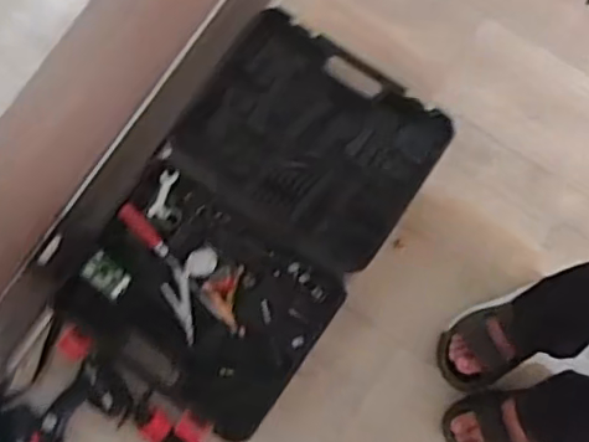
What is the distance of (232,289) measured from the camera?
3.930 feet

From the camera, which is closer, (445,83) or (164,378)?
(164,378)

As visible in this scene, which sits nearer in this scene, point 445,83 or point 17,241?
point 17,241

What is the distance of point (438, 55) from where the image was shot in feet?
4.236

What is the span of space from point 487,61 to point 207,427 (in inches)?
32.08

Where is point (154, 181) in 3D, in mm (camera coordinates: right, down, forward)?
(-238, -66, 1202)

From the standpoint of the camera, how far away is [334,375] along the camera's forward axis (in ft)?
3.889

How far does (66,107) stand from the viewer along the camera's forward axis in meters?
1.221

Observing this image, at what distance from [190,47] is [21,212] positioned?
420mm

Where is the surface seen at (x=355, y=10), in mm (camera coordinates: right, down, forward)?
(110, -380, 1279)

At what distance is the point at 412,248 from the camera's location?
4.025 ft

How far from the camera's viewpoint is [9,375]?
1142 millimetres

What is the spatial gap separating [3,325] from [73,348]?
4.64 inches

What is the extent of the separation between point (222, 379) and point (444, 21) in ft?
2.479

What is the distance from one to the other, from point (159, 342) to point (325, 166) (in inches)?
16.05

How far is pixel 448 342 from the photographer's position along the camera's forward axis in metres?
1.158

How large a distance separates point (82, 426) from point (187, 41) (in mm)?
691

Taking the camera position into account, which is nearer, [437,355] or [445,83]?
[437,355]

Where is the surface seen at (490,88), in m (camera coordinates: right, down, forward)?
(0.356, -0.240, 1.285)

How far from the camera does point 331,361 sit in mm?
1187

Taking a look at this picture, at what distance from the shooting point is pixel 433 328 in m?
1.202
